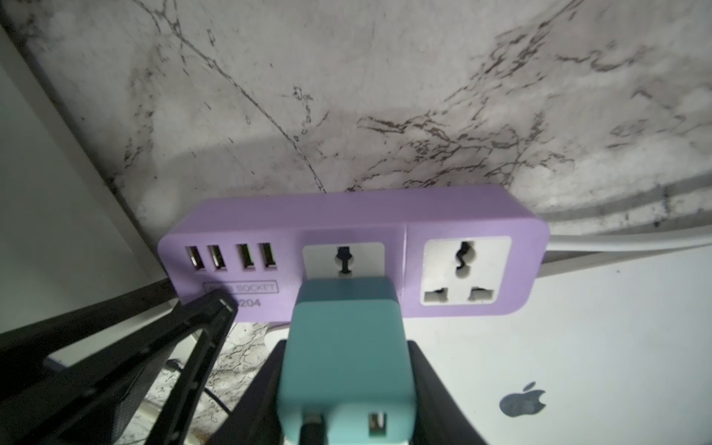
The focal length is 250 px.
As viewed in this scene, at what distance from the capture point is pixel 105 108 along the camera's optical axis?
107 millimetres

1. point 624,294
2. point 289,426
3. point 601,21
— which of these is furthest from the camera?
point 624,294

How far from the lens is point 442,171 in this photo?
0.118 meters

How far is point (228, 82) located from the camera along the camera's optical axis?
4.09 inches

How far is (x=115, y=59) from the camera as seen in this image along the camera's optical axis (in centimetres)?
10.0

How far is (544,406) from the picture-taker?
6.62 inches

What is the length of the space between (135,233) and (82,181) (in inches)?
1.19

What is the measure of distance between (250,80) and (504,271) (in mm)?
128

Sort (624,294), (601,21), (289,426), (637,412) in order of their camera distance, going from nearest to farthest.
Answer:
1. (289,426)
2. (601,21)
3. (624,294)
4. (637,412)

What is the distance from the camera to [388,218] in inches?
3.85

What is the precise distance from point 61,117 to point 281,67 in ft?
0.307

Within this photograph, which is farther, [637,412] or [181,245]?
[637,412]

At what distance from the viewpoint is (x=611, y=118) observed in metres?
0.107

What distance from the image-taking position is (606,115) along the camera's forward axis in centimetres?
10.7

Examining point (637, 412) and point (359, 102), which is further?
point (637, 412)

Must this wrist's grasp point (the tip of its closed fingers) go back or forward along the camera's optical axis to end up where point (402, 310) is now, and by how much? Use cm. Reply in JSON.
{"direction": "forward", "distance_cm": 1.9}

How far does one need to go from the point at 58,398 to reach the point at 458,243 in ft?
0.429

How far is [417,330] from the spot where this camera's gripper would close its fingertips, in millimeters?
63

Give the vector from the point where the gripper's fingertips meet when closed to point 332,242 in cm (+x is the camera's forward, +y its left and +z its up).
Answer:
(0.3, 0.7, 4.1)

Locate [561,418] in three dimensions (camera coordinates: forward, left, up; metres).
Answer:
(0.173, -0.149, -0.130)

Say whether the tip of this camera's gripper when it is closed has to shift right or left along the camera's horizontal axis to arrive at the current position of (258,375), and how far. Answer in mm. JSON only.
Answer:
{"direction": "left", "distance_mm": 28}

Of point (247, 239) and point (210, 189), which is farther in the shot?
point (210, 189)

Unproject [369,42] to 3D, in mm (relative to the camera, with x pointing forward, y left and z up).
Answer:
(98, -8, 64)

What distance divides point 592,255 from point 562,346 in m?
0.055

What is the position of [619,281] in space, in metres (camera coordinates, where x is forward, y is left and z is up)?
(0.126, -0.138, -0.030)

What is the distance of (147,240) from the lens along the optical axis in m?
0.135

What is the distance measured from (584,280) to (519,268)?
0.056 m
